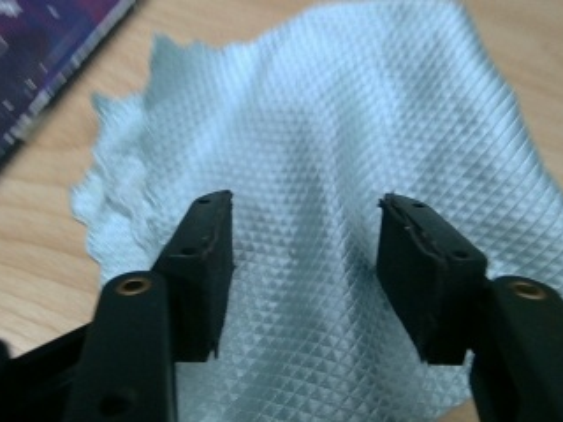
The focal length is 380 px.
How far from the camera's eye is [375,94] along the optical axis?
119 mm

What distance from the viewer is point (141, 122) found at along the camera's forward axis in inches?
4.67

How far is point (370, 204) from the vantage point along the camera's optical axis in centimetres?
11.1

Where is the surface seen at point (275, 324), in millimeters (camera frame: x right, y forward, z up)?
(-2, 101, -30)

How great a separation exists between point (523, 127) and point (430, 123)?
0.081 ft

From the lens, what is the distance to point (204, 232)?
2.94 inches

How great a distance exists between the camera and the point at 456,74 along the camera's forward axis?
0.114 meters

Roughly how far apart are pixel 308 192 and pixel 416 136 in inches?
1.44

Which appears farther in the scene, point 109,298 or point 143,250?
point 143,250

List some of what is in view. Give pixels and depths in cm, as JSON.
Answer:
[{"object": "pale blue cloth", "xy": [361, 159], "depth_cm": 11.3}]

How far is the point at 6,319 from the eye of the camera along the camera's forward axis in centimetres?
10.6

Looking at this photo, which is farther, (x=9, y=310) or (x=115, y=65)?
(x=115, y=65)

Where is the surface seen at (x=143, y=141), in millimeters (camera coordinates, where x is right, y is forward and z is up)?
(-42, 116, 21)

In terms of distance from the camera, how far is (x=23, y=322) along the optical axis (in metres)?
0.106

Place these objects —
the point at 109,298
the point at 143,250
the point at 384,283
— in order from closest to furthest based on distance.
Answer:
the point at 109,298, the point at 384,283, the point at 143,250

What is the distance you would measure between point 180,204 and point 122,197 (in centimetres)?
1.9

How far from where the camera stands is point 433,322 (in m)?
0.074

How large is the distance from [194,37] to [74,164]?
2.53 inches
